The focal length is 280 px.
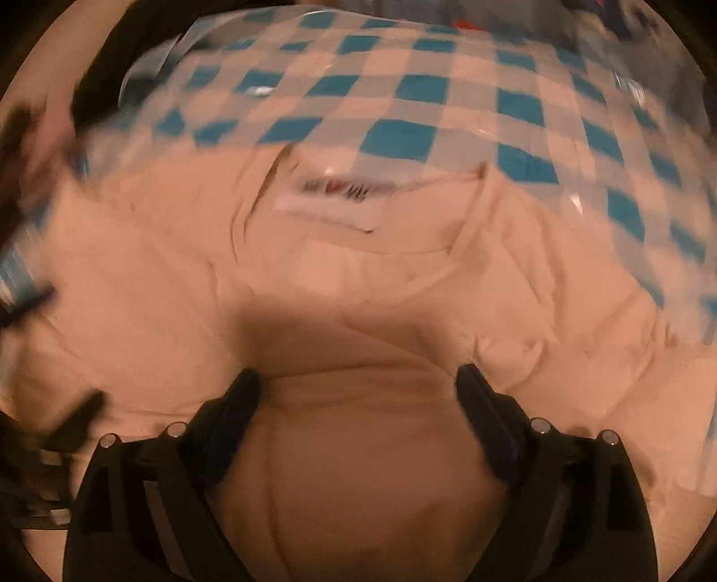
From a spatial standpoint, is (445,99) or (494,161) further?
(445,99)

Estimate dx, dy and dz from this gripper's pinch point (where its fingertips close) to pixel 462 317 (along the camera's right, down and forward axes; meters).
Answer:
(0.054, -0.027, 0.010)

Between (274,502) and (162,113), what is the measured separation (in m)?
0.48

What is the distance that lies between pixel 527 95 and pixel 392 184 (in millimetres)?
243

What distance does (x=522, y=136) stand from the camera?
206mm

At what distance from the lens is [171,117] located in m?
0.26

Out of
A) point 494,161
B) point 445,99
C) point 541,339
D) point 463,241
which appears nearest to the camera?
point 541,339

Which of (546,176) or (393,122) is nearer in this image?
(546,176)

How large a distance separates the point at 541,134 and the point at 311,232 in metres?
0.26

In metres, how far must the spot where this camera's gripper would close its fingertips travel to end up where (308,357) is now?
0.03

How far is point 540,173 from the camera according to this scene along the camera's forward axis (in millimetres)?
187

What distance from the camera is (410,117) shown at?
228 mm

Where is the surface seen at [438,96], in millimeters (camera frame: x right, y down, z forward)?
(87, -225, 236)

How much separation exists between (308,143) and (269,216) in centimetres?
9.4

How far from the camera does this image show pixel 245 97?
0.28m

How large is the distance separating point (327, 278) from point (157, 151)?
328 mm

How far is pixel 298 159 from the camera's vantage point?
0.709 feet

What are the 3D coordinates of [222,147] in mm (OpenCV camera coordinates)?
(-153, -171, 247)

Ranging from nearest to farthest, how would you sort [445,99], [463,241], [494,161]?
[463,241] → [494,161] → [445,99]

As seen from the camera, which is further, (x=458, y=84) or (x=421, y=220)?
(x=458, y=84)

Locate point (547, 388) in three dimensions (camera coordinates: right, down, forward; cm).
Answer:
(9.8, 4.6, 11.3)

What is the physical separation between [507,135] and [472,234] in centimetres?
15.0

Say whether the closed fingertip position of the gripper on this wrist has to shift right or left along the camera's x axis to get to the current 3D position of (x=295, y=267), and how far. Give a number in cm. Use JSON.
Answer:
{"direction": "left", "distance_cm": 4.0}

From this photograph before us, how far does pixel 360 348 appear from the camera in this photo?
13.5cm

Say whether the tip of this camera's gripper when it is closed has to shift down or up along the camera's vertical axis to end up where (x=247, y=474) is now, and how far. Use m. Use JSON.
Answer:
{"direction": "down", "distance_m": 0.047}

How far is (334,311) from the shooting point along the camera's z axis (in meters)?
0.15

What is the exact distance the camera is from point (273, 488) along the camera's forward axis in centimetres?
10.2
